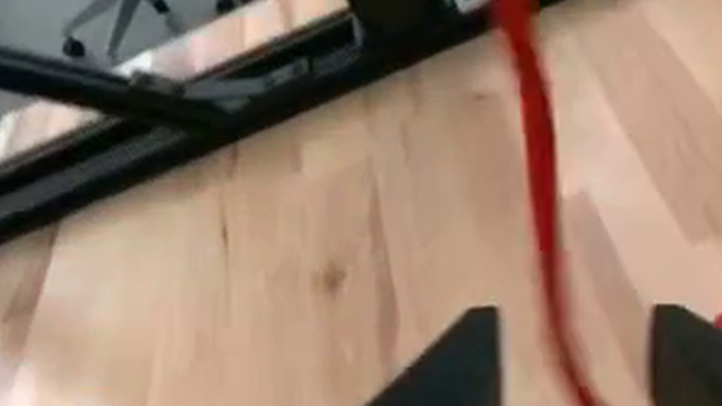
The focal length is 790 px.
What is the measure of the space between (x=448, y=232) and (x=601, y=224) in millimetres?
77

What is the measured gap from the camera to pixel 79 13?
117.55 inches

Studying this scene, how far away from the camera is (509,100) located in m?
0.434

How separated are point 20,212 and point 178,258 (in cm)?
15.0

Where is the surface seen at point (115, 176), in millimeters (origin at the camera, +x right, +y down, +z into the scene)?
(-155, -17, 543)

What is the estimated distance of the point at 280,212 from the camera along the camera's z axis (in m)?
0.456

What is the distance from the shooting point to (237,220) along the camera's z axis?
1.540ft

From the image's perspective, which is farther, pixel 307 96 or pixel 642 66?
pixel 307 96

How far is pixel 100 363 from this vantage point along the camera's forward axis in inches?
17.15

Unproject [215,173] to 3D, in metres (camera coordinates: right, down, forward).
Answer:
(-0.088, -0.018, 0.515)

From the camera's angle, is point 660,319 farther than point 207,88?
No

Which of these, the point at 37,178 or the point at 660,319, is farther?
the point at 37,178

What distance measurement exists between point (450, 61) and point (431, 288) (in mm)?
178

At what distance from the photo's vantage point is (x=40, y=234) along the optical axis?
556 millimetres

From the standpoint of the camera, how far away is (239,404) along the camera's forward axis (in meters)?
0.370

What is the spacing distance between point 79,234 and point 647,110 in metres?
0.361

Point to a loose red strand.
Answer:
(538,149)

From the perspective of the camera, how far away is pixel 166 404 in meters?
0.392
